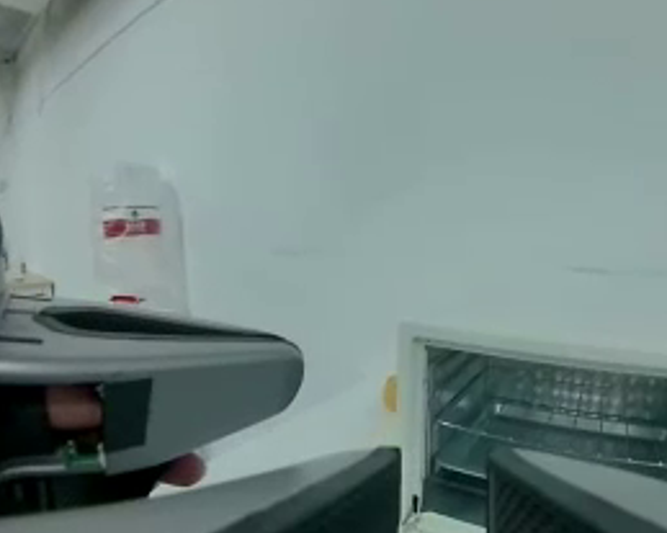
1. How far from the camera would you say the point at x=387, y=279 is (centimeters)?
87.5 cm
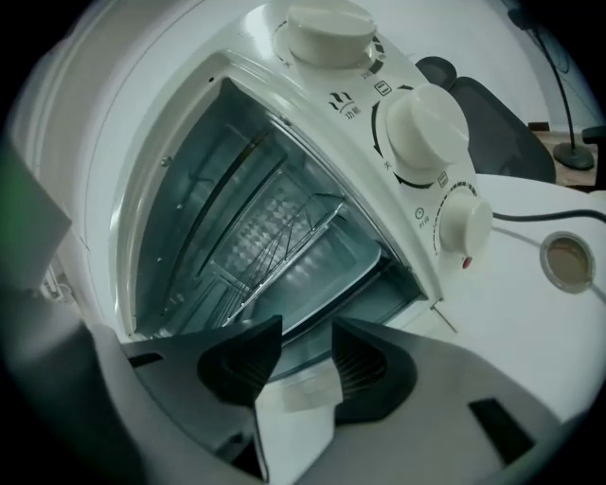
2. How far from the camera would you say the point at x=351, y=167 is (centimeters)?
5.7 cm
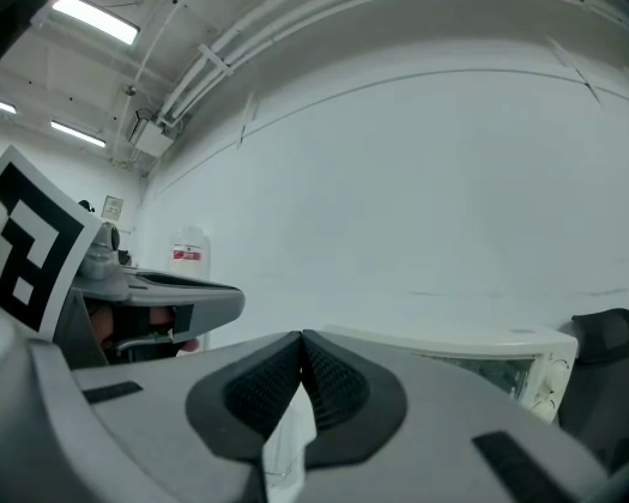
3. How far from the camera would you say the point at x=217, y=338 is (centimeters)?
105.2 cm
